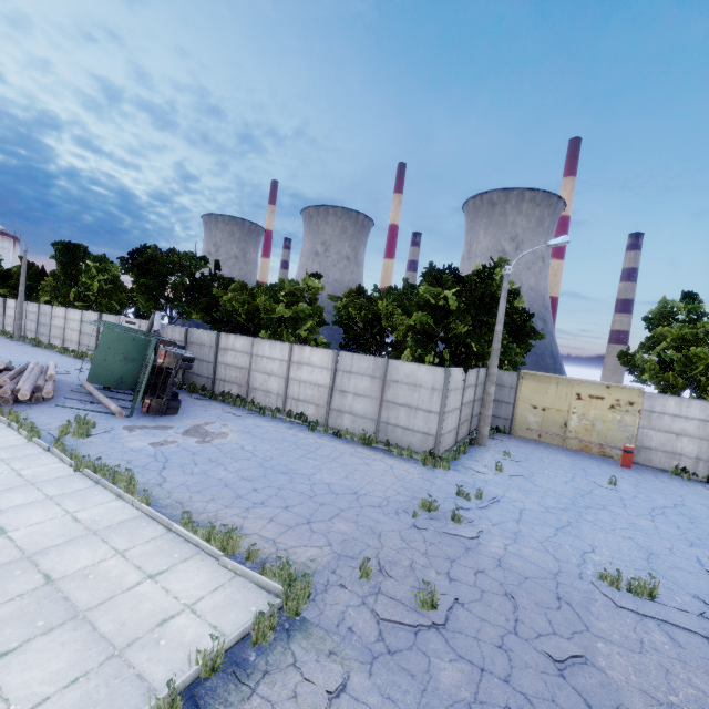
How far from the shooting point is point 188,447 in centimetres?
1220

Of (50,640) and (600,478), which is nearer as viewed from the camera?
(50,640)

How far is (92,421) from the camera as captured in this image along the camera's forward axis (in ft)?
42.2

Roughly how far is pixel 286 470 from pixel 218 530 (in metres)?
3.79

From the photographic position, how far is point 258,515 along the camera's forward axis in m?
8.38

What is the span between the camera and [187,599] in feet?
18.4

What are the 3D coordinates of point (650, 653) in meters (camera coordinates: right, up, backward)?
(4.85, -4.88, -5.80)

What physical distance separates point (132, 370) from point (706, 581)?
23176 millimetres

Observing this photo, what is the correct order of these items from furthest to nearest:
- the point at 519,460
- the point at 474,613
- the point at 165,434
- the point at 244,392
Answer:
the point at 244,392 > the point at 519,460 > the point at 165,434 > the point at 474,613

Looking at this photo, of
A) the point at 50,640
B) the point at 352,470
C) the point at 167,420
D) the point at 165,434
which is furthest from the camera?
the point at 167,420

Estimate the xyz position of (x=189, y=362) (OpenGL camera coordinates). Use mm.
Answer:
(-7265, -367, -15656)

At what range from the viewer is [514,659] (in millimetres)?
5316

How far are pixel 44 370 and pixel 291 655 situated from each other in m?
20.1

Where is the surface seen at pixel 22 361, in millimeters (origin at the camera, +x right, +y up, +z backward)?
(-22038, -478, -23547)

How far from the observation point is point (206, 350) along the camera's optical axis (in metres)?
21.7

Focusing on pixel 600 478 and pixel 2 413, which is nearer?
pixel 2 413

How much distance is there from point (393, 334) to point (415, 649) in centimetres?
1439

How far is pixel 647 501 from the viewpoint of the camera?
12922 millimetres

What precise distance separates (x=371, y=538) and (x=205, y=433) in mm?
8561

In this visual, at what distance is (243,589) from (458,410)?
1271 centimetres

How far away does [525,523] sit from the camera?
9844 mm

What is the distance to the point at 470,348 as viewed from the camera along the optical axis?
16172 mm

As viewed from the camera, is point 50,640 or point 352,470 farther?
point 352,470
